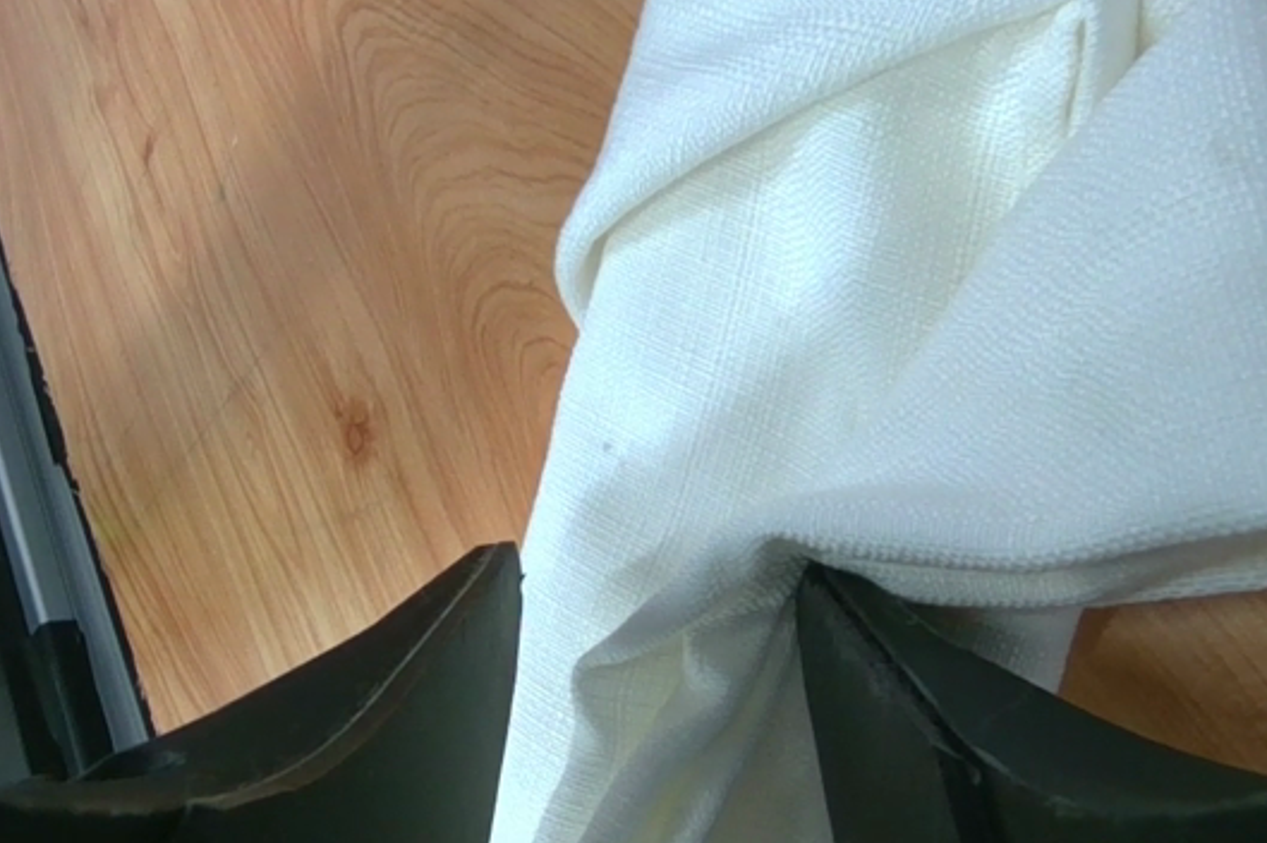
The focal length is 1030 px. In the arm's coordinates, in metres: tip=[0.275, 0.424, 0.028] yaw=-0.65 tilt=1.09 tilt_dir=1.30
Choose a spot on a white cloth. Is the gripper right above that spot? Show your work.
White cloth: pixel (1007, 360)
Spot straight below the gripper: (668, 577)
Gap right in the picture ≈ 0.051 m
Gap up in the picture ≈ 0.025 m
Picture right, in the arm's axes = (cos(yaw), sin(yaw)) = (cos(-0.65), sin(-0.65)) = (0.796, -0.605)
Picture up, in the arm's axes = (-sin(yaw), cos(yaw)) = (0.605, 0.796)
Move = gap right * picture right + gap up * picture up = 0.051 * (0.796, -0.605) + 0.025 * (0.605, 0.796) = (0.056, -0.011) m
New position = tip + move = (0.275, 0.424) + (0.056, -0.011) = (0.331, 0.413) m
Length of the move = sqrt(0.056^2 + (-0.011)^2) = 0.057 m
Lined up (within 0.02 m)? 0.057 >= 0.02, so no
